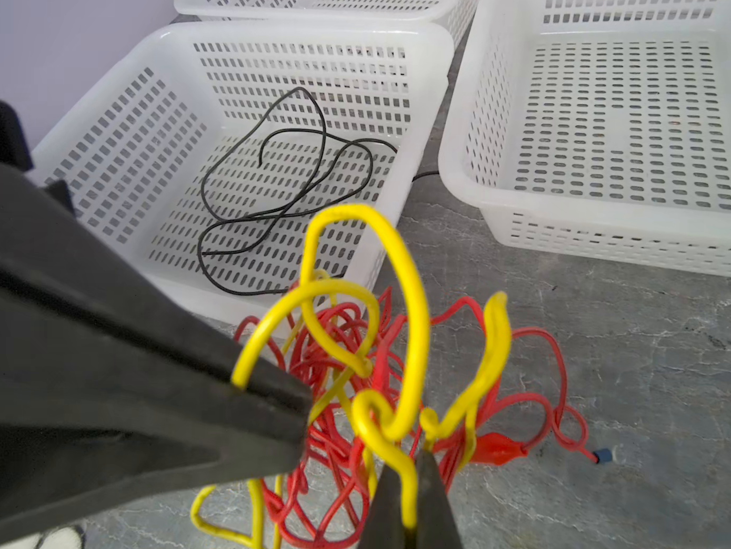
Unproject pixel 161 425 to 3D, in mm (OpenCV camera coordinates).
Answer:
(-36, 26, 70)

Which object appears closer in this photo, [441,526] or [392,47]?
[441,526]

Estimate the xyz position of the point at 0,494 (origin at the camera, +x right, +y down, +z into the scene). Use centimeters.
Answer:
(-7.2, 4.1, 8.1)

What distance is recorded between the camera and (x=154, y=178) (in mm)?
421

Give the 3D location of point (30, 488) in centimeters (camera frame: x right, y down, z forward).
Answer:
(-6.8, 4.1, 8.3)

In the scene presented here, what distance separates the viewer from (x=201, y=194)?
16.28 inches

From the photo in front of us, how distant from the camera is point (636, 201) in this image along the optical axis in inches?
10.58

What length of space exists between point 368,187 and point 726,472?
0.333m

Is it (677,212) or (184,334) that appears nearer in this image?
(184,334)

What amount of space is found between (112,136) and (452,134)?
35.3cm

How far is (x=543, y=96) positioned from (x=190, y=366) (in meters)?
0.398

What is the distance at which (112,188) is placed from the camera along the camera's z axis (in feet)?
1.286

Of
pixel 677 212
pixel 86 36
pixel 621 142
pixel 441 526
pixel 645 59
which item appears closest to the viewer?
pixel 441 526

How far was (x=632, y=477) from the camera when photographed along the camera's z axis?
20.2cm

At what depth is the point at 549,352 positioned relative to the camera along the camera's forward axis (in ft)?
0.811

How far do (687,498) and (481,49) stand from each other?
309 mm

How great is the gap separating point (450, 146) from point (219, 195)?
0.954ft

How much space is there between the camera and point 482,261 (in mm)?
294

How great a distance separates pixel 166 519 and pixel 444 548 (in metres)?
0.294

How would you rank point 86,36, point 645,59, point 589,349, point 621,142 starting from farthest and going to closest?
point 86,36, point 645,59, point 621,142, point 589,349

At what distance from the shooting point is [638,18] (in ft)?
1.123

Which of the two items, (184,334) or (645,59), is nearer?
(184,334)

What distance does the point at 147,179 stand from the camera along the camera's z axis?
1.362 feet
